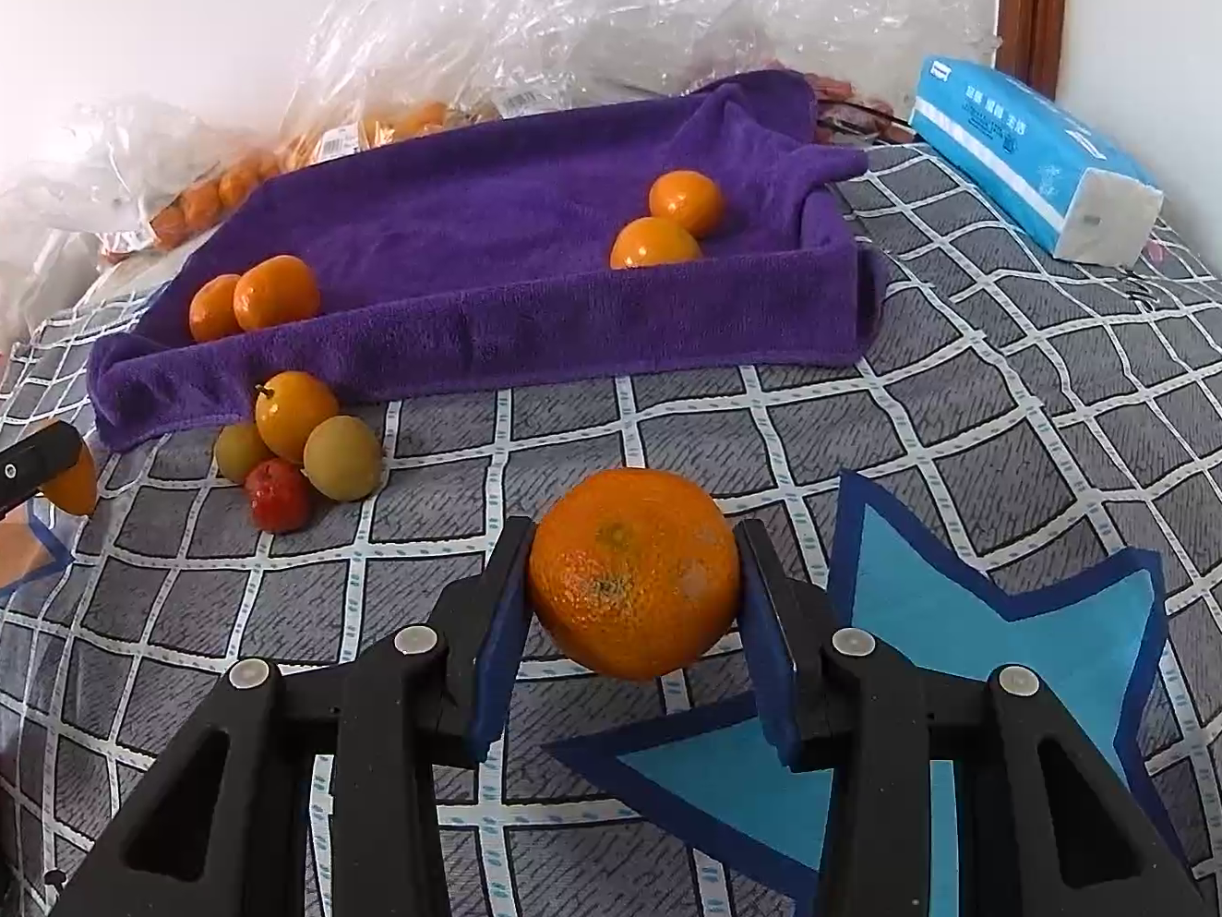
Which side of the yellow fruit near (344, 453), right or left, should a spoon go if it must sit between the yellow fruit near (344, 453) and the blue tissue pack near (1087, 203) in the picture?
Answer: Right
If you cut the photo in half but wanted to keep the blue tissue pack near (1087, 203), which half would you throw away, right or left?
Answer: Left
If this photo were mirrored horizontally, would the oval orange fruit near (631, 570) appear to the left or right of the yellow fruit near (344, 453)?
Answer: Left
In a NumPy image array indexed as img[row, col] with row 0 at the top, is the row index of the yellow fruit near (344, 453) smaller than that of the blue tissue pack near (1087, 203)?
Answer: No
